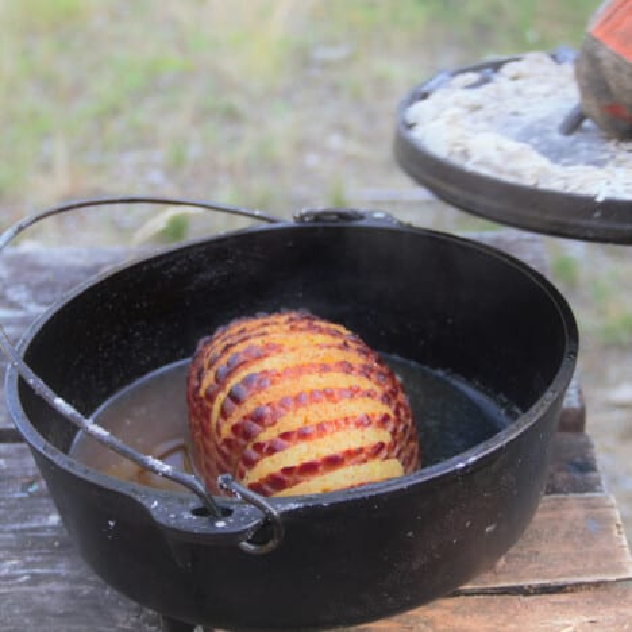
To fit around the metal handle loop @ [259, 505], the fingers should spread 2.5 cm.
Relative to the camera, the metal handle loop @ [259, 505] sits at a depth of 63.2 cm.
